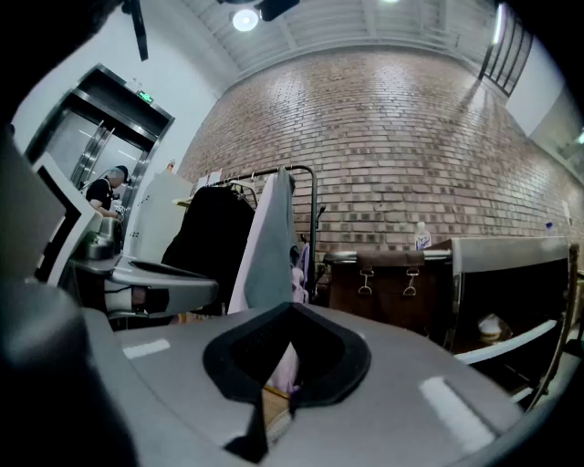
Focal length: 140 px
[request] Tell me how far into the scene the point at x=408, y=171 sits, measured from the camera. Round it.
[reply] I'd estimate 0.67 m.
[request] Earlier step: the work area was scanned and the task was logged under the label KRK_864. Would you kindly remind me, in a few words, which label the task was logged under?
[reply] The label was KRK_864
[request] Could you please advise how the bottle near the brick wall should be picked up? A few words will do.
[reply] Grip its sides gently, keeping upright
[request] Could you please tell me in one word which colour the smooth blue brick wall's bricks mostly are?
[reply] Brown
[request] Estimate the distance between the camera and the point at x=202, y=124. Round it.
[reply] That's 2.17 m.
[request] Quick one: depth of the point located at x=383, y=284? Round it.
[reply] I'd say 0.27 m.
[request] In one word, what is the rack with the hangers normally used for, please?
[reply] Hanging
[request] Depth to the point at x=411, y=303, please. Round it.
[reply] Its depth is about 0.24 m.
